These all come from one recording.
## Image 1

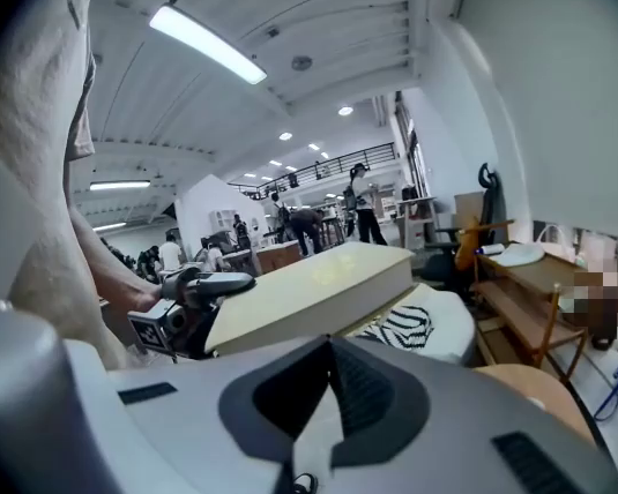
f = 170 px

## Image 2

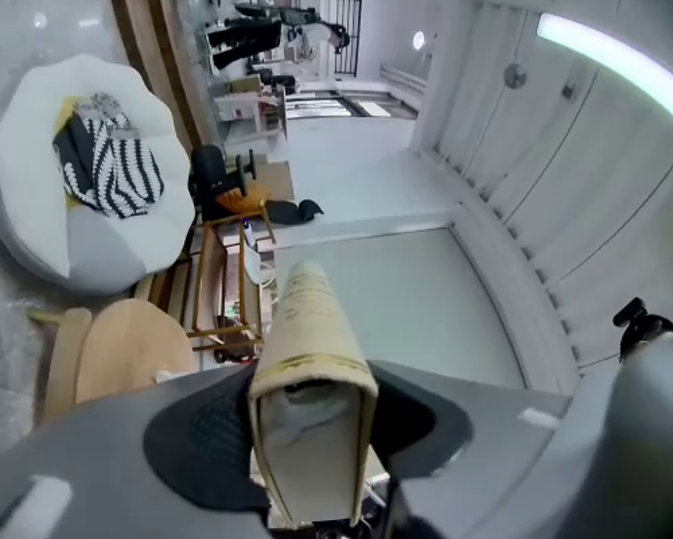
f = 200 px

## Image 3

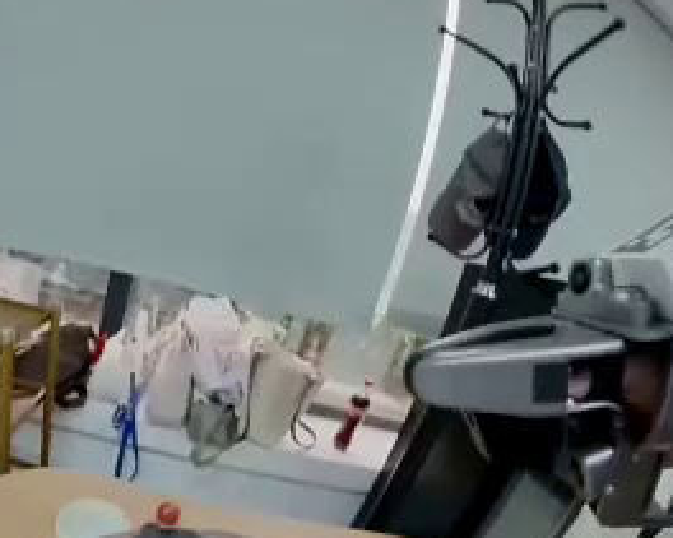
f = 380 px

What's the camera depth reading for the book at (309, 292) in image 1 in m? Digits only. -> 0.188
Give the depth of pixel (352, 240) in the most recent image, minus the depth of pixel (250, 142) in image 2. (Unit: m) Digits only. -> -0.685
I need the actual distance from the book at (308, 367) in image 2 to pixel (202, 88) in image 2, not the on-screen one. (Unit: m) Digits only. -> 2.428
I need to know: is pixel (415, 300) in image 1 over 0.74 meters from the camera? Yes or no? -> yes
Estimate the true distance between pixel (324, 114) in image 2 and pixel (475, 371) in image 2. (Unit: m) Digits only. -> 4.859
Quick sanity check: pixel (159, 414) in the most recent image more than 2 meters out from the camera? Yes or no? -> no
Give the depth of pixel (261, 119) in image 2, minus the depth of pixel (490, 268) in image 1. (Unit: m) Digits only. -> 1.098
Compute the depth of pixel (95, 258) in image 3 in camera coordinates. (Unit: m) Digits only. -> 1.015
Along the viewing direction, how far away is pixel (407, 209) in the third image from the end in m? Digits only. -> 2.188
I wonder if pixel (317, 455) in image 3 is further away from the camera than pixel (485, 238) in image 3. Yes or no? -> yes
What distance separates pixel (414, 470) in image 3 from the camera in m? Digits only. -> 0.827
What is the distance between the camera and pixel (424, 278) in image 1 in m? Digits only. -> 1.174
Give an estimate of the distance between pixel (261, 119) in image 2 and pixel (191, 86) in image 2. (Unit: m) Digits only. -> 0.889
